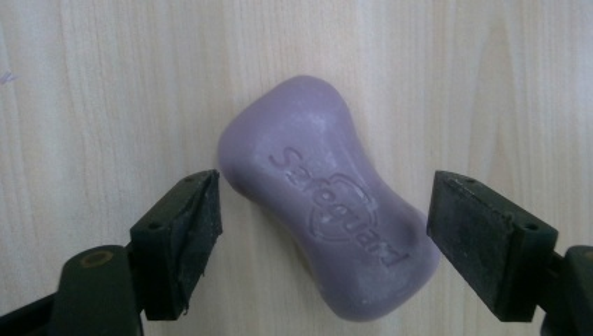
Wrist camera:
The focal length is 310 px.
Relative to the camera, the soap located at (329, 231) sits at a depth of 0.113 m.
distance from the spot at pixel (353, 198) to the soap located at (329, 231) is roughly 0.015 m
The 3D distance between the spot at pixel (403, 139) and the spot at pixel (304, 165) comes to 0.060 m.
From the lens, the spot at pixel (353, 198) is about 0.112 m away.
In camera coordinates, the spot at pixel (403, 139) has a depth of 0.144 m.
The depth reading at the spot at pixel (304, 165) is 0.110 m.
